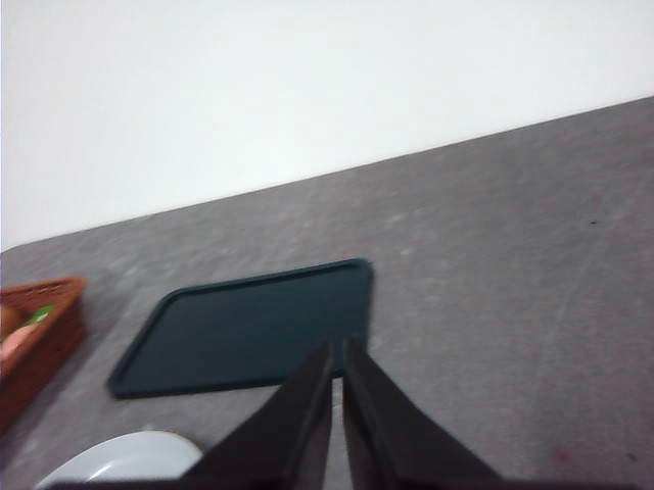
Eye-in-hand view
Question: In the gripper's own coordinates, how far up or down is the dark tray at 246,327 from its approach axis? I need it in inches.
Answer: 7.2 inches down.

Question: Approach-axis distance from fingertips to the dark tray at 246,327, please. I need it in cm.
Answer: Around 31.1 centimeters.

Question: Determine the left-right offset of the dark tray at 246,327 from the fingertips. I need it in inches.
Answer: 3.6 inches to the left.

